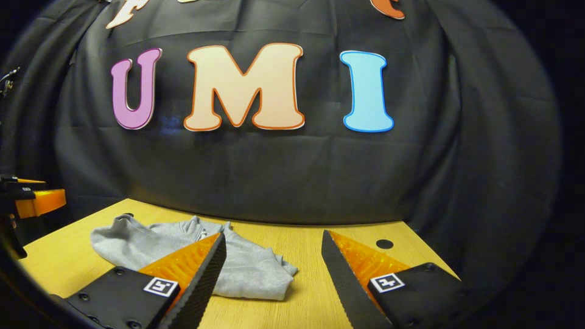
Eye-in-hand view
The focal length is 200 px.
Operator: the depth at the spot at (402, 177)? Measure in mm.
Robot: 585 millimetres
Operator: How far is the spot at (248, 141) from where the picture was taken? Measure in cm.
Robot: 56.2 centimetres
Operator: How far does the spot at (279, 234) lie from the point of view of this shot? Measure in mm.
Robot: 544 millimetres
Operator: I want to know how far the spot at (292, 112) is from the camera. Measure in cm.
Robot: 55.1 centimetres
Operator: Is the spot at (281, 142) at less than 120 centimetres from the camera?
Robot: Yes
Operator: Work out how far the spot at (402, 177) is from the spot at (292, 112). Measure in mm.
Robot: 437 millimetres
